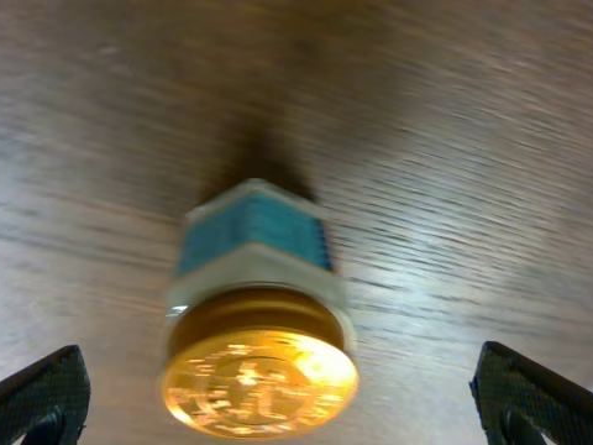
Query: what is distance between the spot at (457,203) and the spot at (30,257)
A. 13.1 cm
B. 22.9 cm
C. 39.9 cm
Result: A. 13.1 cm
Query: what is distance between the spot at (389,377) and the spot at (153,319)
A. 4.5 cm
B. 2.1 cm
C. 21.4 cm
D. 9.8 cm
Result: D. 9.8 cm
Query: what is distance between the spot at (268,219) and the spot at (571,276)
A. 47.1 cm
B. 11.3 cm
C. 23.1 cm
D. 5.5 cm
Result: B. 11.3 cm
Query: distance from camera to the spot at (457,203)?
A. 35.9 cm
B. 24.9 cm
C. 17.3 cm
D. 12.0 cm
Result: D. 12.0 cm
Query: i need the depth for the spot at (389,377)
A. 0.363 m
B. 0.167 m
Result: B. 0.167 m
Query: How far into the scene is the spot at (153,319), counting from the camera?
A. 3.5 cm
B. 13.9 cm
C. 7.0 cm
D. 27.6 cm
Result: B. 13.9 cm
